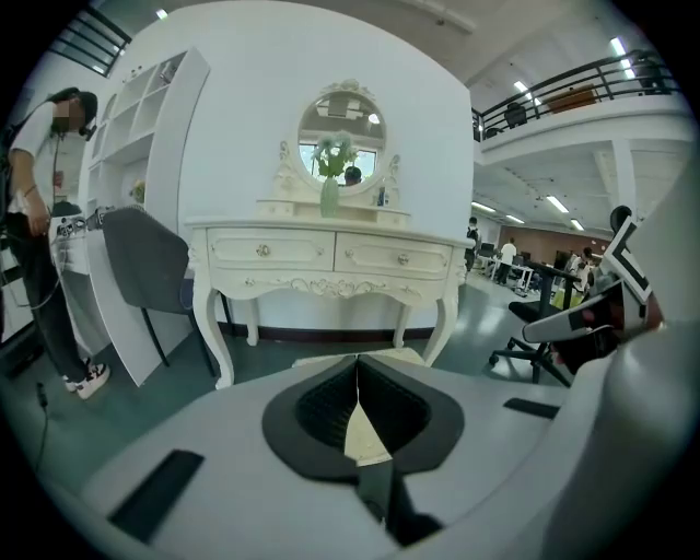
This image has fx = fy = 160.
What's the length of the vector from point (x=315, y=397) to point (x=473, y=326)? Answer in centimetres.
That's roughly 189.6cm.
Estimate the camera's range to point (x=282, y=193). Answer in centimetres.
71.9cm.
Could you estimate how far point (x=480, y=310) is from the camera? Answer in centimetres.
Its depth is about 186.0cm.
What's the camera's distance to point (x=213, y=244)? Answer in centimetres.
38.9cm, roughly.
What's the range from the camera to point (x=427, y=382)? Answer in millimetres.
It's about 70mm away.
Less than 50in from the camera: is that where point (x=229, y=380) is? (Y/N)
Y.
